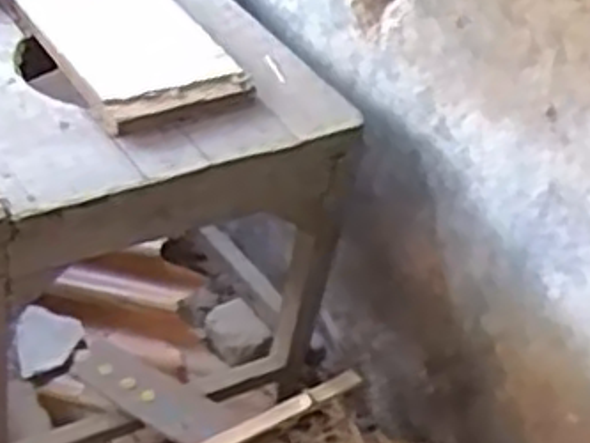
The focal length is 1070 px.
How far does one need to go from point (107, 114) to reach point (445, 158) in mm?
333

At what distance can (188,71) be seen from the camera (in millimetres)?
1042

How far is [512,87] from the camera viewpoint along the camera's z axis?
0.962 metres

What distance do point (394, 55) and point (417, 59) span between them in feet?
0.124

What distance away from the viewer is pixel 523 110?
3.135 ft

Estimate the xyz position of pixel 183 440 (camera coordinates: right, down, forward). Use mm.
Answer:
(-120, 235, 1160)

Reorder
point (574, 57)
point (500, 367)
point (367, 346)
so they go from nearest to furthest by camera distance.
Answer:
point (574, 57), point (500, 367), point (367, 346)

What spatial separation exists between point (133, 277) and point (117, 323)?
0.212ft

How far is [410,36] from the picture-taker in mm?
1059

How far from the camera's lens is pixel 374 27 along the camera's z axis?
42.81 inches

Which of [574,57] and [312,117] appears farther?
[312,117]

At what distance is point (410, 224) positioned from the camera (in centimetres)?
114.9

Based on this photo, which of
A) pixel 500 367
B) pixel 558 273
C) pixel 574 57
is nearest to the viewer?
pixel 574 57

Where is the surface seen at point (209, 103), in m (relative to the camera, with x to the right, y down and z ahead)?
(-0.082, -0.114, 1.032)

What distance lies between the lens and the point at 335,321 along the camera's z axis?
1320 millimetres

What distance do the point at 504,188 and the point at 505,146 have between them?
0.142 feet

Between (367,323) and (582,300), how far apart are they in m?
0.333

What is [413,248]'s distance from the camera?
1.162 m

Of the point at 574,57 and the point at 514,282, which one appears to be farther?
the point at 514,282

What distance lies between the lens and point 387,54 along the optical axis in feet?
3.576

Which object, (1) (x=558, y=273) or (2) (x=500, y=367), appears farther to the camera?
(2) (x=500, y=367)

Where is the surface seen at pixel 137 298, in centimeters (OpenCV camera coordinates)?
(-20.6, 10.1, 140.1)

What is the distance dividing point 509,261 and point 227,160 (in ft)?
0.939
